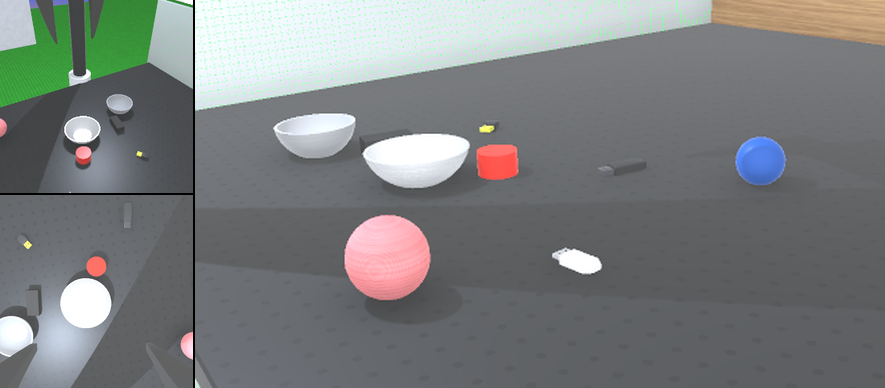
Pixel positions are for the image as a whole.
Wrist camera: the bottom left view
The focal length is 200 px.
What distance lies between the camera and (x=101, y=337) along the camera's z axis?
43.4 centimetres

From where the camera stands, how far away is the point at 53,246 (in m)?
0.408

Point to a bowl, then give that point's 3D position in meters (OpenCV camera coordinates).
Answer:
[85,303], at (-0.023, 0.025, 0.420)

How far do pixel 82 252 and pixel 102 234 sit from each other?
2.14 inches

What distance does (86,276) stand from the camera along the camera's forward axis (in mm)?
417

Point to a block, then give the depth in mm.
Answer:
(33, 302), 403 mm

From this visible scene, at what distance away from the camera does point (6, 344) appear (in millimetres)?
419

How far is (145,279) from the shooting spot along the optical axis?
420mm

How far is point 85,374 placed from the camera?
1.458ft

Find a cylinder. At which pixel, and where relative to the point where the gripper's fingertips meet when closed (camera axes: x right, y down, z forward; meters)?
(96, 266), offset (0.003, -0.084, 0.267)

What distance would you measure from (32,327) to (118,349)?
0.194 m

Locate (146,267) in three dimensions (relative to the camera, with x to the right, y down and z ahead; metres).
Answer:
(0.105, -0.050, 0.417)

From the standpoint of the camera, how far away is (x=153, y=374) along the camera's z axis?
447 mm

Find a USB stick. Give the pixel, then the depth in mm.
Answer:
(24, 241), 397 mm

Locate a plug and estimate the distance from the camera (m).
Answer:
(127, 214), 0.395 m

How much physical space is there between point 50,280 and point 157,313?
0.240 metres

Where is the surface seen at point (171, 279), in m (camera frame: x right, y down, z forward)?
(0.160, -0.025, 0.421)

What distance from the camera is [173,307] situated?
0.428m

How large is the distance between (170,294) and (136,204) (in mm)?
199
